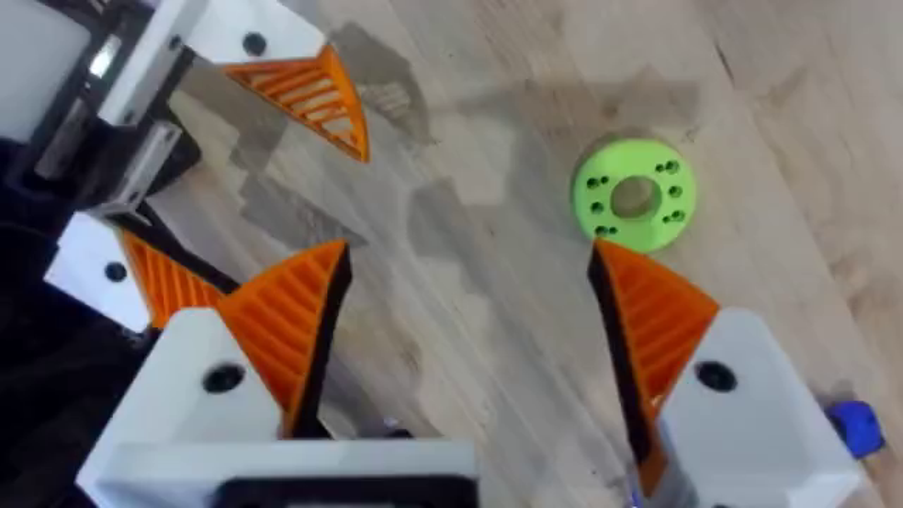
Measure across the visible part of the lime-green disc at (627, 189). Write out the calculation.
Actual size ≈ 9.0 cm
Endpoints: (576, 175), (693, 209)
Size in the image = √((693 - 576)² + (209 - 175)²) = 122 px
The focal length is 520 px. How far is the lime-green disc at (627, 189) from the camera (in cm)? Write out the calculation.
Distance = focal length · actual size / size in the image = 520 · 9.0 / 122 = 38.4 cm
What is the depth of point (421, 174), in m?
0.41
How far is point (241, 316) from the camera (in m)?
0.14
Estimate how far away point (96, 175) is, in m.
0.24
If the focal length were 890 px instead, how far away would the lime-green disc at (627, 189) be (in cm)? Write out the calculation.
Distance = focal length · actual size / size in the image = 890 · 9.0 / 122 = 65.7 cm
